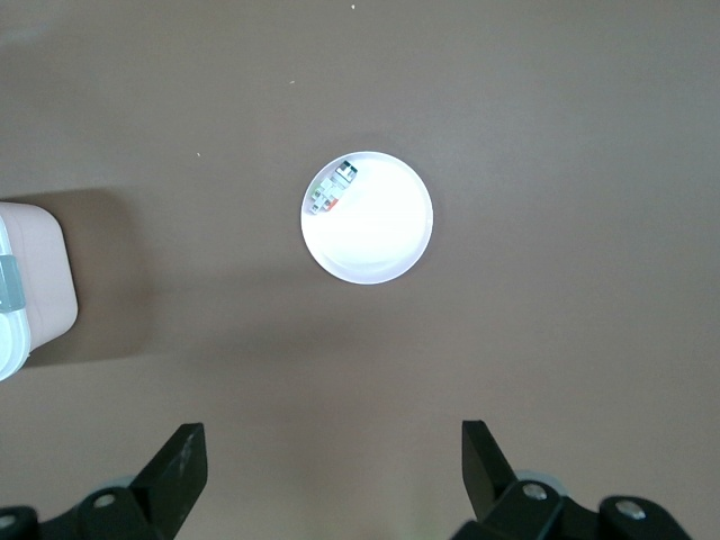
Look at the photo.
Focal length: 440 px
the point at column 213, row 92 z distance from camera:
60.6 cm
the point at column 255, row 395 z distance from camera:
67.0 cm
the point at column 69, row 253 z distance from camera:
64.6 cm
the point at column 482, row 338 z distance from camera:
64.7 cm
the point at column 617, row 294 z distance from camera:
63.2 cm
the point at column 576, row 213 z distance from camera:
61.6 cm
